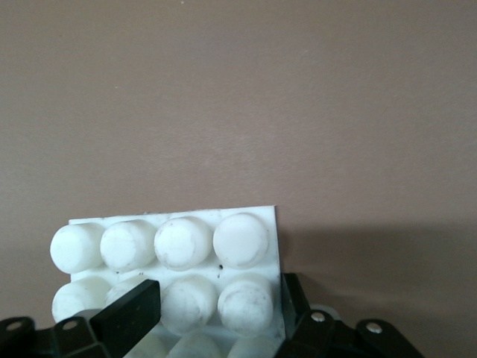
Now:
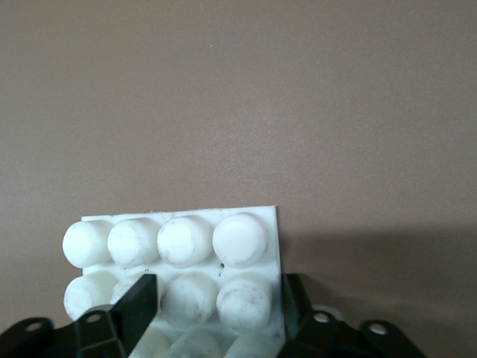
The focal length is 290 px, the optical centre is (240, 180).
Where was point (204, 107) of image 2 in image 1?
[107, 145]
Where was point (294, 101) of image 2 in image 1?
[186, 147]
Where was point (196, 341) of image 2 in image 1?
moved
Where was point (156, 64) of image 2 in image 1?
[65, 98]
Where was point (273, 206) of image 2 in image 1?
moved
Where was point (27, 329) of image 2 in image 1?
on the gripper
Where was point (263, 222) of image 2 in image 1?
moved
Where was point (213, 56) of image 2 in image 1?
[118, 96]
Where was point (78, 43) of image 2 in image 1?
out of view
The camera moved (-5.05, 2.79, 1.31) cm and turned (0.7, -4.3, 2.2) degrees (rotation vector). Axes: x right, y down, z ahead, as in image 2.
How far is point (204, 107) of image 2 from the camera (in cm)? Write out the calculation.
Match in image 1: (107, 145)
Lens distortion: small
Without the rotation = (107, 145) rotated by (-0.7, 4.3, -2.2) degrees = (132, 154)
Disparity in x = 132 − 204 = -72 px
Pixels from centre = 132 − 240 = -108 px
Depth = (focal length × move right − pixels from centre × move ahead) / disparity = (290 × (-5.05) − (-108) × 1.31) / (-72) = (-1464.5 − (-141.48)) / (-72) = -1323.02 / (-72) = 18.4 cm
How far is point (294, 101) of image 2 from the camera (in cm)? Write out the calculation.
Match in image 1: (186, 147)
Lens distortion: small
Without the rotation = (186, 147) rotated by (-0.7, 4.3, -2.2) degrees = (207, 153)
Disparity in x = 207 − 294 = -87 px
Pixels from centre = 207 − 240 = -33 px
Depth = (focal length × move right − pixels from centre × move ahead) / disparity = (290 × (-5.05) − (-33) × 1.31) / (-87) = (-1464.5 − (-43.23)) / (-87) = -1421.27 / (-87) = 16.3 cm
